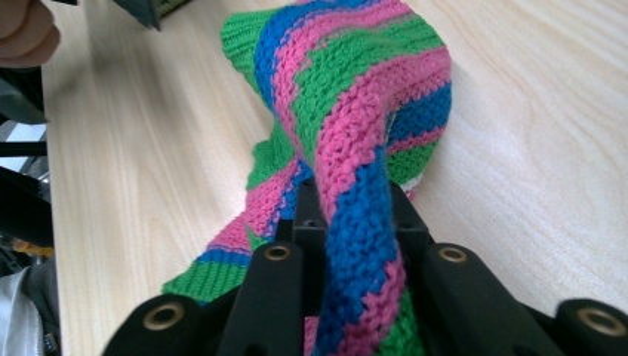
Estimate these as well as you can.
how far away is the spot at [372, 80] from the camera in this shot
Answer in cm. Around 8 centimeters.
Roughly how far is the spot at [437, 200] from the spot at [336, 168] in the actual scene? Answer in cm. About 8 centimeters.
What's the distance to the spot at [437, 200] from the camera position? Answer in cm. About 14 centimeters from the camera.
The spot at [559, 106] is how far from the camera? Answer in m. Depth: 0.13 meters.
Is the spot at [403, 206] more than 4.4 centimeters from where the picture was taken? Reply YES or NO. YES
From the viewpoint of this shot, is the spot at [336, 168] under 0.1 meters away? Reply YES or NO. YES
